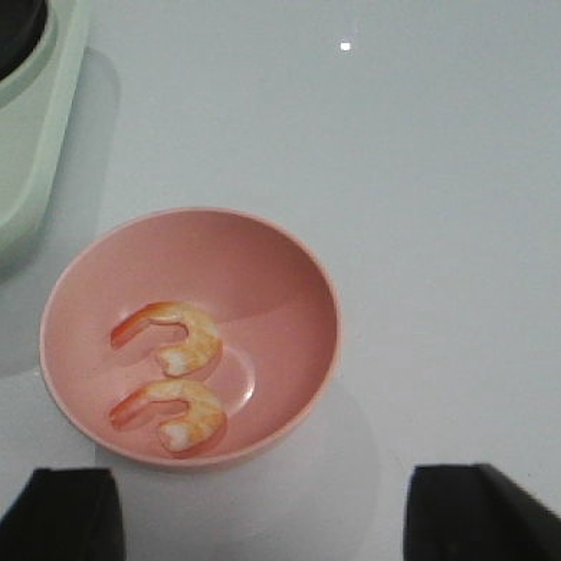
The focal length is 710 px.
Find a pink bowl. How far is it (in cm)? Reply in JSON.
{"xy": [220, 259], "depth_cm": 36.7}
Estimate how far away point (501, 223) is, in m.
0.42
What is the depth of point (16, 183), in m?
0.36
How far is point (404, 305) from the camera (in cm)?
38.9
